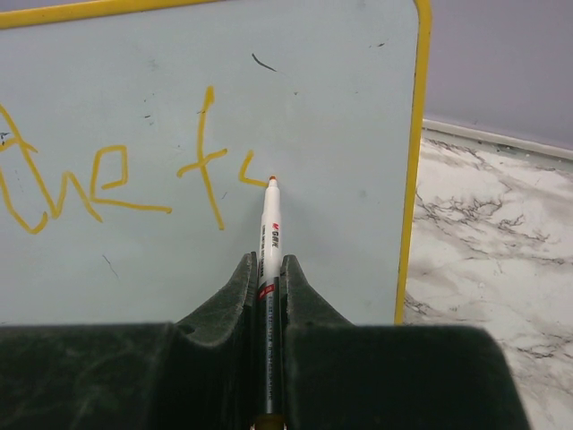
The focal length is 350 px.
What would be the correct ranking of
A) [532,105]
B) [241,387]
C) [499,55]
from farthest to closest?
[532,105]
[499,55]
[241,387]

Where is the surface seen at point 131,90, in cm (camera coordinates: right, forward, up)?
(-7.3, 16.1, 5.9)

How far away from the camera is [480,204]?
396 millimetres

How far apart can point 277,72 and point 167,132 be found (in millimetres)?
61

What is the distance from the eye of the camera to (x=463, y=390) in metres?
0.03

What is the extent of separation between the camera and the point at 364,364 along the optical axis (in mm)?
32

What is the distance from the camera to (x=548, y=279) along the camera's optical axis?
0.35 metres

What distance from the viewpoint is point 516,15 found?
34.9cm

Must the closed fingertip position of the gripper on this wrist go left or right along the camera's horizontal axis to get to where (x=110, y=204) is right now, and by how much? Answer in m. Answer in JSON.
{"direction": "left", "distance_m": 0.093}

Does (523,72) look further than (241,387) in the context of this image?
Yes

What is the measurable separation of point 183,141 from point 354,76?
8.8cm

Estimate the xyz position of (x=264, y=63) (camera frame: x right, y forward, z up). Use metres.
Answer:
(-0.011, 0.156, 0.069)

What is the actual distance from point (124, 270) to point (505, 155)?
1.456 ft

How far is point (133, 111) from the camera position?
6.54 inches

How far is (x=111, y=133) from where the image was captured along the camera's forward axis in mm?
172

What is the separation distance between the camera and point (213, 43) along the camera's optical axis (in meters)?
0.15

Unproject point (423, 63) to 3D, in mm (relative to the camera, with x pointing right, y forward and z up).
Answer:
(61, 157, 70)

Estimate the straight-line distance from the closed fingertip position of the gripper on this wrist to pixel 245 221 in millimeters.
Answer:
56

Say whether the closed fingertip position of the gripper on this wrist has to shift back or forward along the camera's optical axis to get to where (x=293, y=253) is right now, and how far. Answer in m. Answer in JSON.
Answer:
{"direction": "forward", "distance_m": 0.061}

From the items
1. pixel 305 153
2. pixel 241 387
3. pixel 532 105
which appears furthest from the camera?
pixel 532 105

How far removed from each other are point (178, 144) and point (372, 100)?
97 mm

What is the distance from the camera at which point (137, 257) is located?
212mm

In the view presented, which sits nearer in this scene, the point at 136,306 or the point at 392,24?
the point at 392,24

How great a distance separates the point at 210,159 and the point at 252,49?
0.06 meters

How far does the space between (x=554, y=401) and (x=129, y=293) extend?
35.0cm

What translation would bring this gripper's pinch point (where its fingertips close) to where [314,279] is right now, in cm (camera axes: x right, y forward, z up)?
(2.2, 7.2, -2.0)

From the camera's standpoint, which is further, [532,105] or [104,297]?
[532,105]
